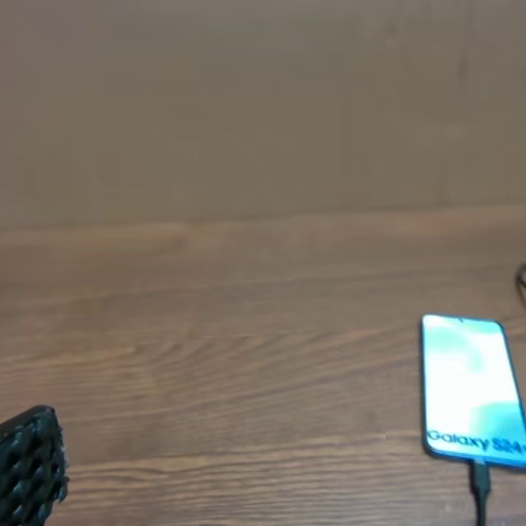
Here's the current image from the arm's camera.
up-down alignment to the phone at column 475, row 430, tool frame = Down: 19.2 cm.
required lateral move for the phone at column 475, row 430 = Right.
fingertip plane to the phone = 19.0 cm.
